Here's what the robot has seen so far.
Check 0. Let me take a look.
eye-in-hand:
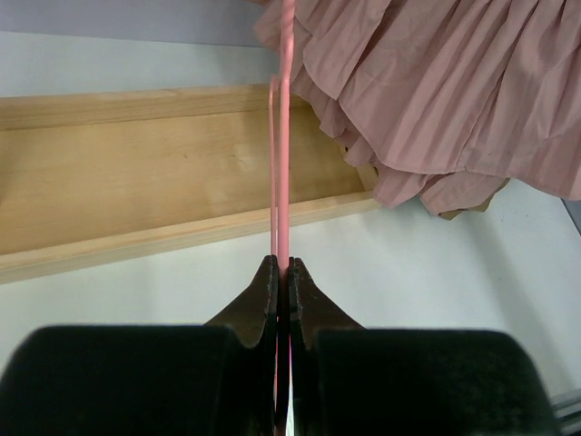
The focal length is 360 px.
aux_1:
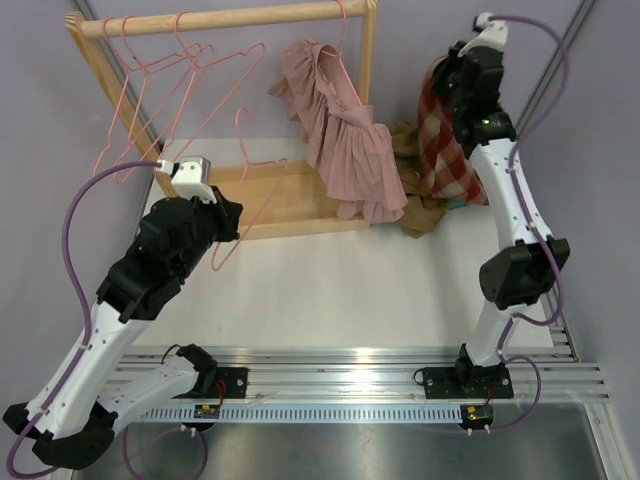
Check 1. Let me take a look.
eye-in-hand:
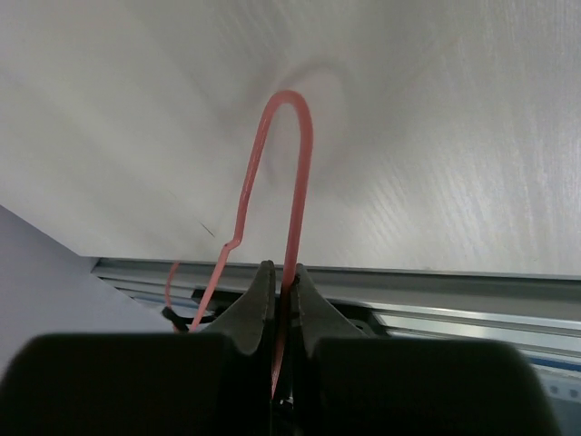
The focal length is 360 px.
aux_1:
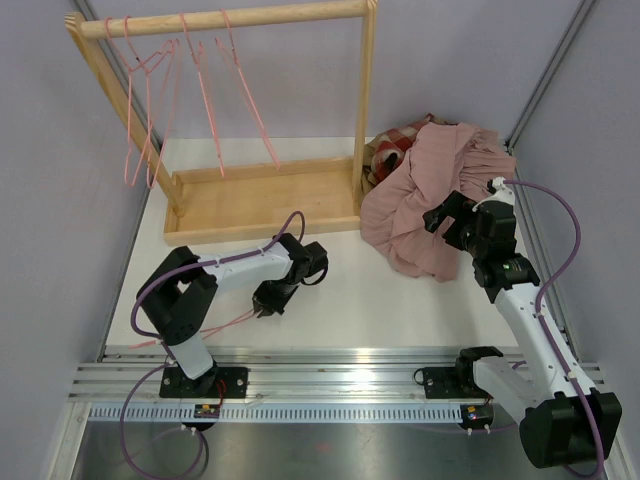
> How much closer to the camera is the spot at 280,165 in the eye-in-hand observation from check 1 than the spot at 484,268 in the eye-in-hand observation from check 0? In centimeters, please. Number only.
44.2
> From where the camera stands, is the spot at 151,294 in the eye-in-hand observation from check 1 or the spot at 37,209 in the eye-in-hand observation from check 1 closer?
spot at 37,209 in the eye-in-hand observation from check 1
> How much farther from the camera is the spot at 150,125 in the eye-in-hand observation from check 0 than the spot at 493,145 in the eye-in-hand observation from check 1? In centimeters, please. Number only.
43.6
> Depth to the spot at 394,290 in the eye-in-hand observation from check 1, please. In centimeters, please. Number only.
22.9
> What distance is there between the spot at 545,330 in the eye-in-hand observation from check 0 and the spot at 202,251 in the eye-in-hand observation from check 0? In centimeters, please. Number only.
57.0
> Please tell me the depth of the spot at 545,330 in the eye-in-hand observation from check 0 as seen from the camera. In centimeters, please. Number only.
58.2
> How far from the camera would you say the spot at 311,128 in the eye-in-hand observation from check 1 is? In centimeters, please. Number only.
12.8
